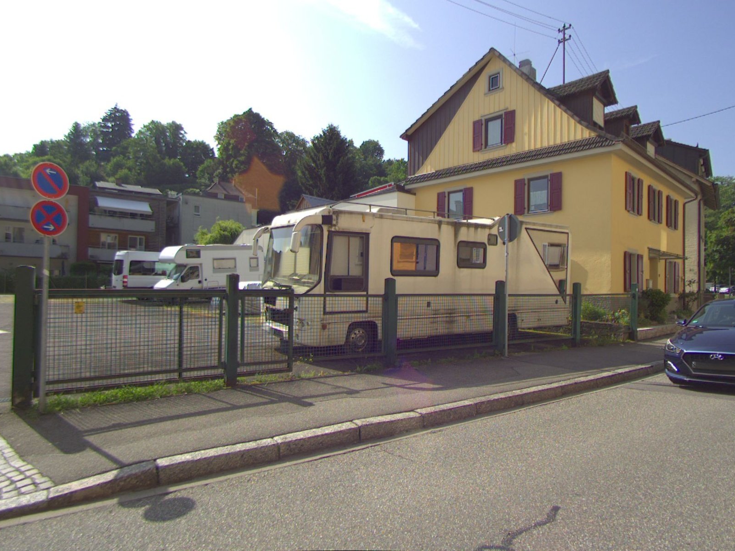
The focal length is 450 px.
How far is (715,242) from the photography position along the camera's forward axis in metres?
58.5

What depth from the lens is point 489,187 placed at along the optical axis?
18159 millimetres

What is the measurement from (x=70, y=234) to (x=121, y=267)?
2449cm

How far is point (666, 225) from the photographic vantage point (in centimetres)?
2034

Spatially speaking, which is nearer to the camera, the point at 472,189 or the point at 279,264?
the point at 279,264

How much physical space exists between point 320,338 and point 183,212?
162 feet

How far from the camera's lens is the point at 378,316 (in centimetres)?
836

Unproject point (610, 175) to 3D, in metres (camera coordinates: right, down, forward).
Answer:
(8.10, -3.22, 15.43)

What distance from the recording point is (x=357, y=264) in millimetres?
9312

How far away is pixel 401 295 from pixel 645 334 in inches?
342

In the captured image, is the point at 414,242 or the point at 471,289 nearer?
the point at 414,242

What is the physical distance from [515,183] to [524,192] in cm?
47

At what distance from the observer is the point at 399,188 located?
20092mm

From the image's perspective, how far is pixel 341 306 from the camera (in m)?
8.97

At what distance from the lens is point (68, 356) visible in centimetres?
834

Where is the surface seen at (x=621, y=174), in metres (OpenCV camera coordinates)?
(8.84, -3.37, 16.12)

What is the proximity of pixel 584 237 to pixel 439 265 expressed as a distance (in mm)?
7650

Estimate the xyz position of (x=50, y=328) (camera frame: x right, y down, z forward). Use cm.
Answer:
(-861, 139, 1200)

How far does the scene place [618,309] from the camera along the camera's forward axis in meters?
15.3

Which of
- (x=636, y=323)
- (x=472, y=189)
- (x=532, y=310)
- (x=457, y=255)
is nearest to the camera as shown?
(x=457, y=255)

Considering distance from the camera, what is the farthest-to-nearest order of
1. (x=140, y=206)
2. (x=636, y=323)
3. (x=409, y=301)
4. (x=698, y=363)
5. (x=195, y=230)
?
(x=195, y=230)
(x=140, y=206)
(x=636, y=323)
(x=409, y=301)
(x=698, y=363)

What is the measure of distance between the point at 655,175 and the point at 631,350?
1119 cm

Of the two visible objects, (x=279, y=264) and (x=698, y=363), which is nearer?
(x=698, y=363)
